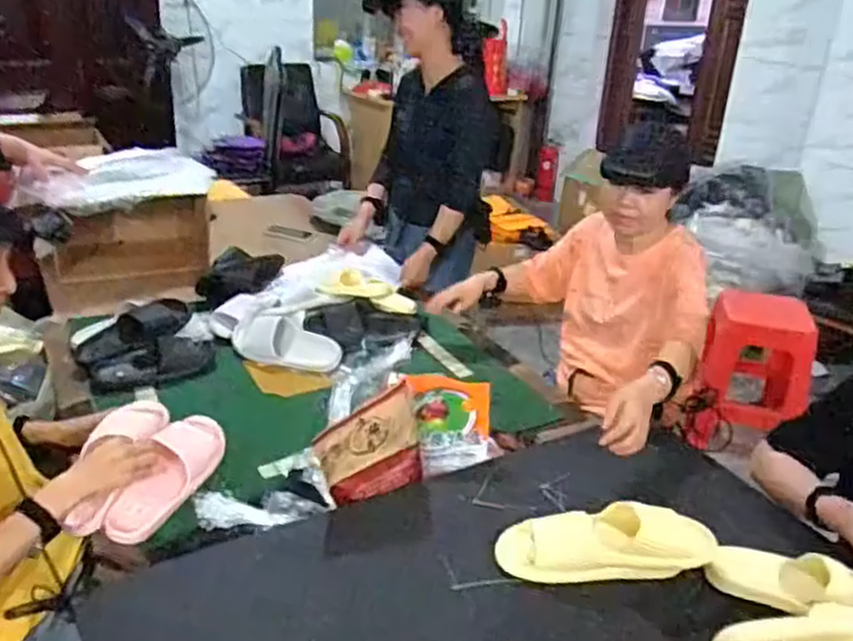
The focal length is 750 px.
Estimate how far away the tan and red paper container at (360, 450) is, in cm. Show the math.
Edge pixels: (314, 454), (415, 412)
True size parallel to the image plane ≈ 17.1 cm
Size in pixels = √((415 - 314)² + (454 - 412)²) = 109 px
Depth = focal length × true size / size in pixels = 750 × 17.1 / 109 = 117.7 cm
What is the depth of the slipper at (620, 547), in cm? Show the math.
Edge pixels: (493, 552), (717, 540)
True size parallel to the image plane ≈ 30.2 cm
Size in pixels = √((717 - 493)² + (552 - 540)²) = 224 px
Depth = focal length × true size / size in pixels = 750 × 30.2 / 224 = 101.1 cm
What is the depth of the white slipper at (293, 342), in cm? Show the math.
Edge pixels: (232, 335), (342, 352)
True size parallel to the image plane ≈ 26.1 cm
Size in pixels = √((342 - 232)² + (352 - 335)²) = 111 px
Depth = focal length × true size / size in pixels = 750 × 26.1 / 111 = 176.4 cm
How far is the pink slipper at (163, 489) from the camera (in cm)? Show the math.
Edge pixels: (217, 421), (106, 537)
True size parallel to the image plane ≈ 24.7 cm
Size in pixels = √((217 - 106)² + (537 - 421)²) = 161 px
Depth = focal length × true size / size in pixels = 750 × 24.7 / 161 = 115.1 cm
